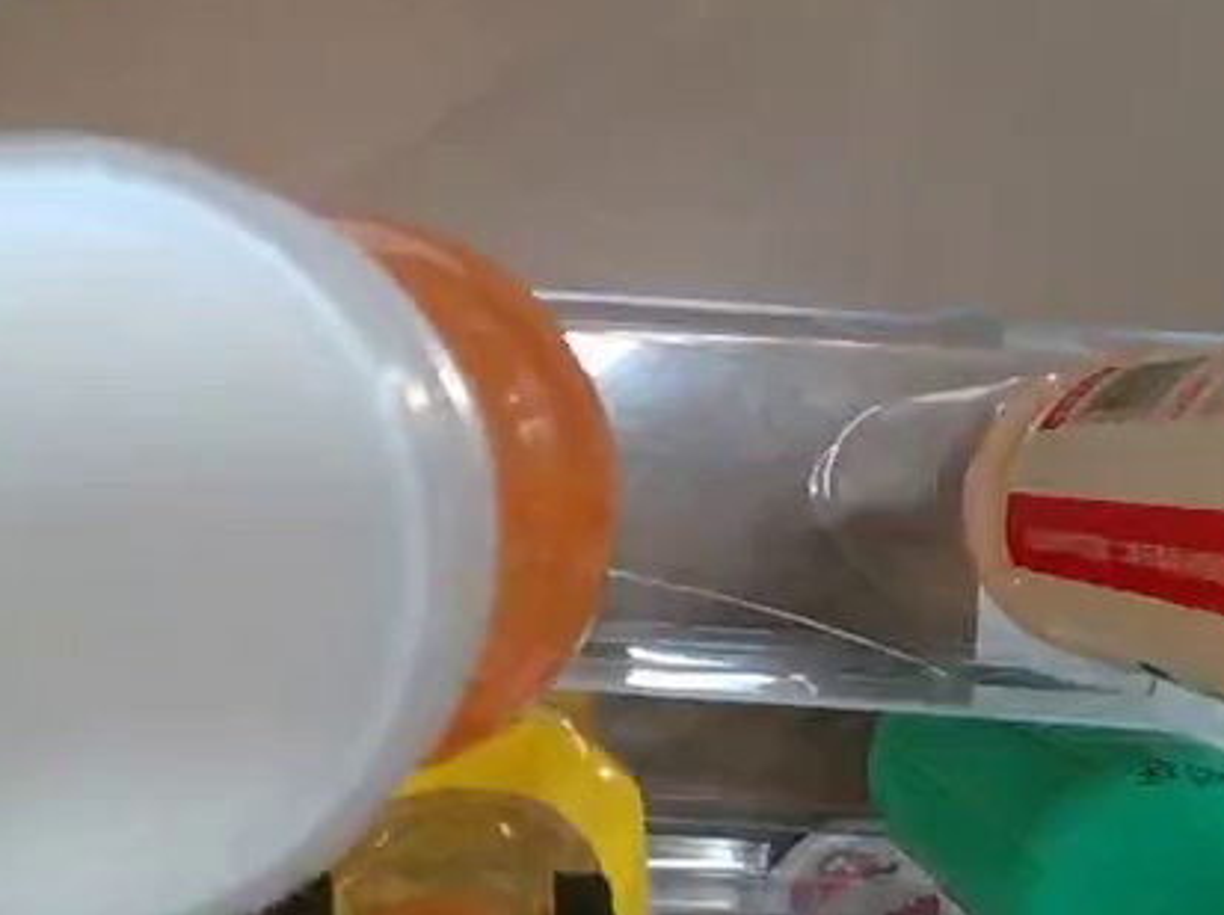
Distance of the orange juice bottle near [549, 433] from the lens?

About 0.11 m

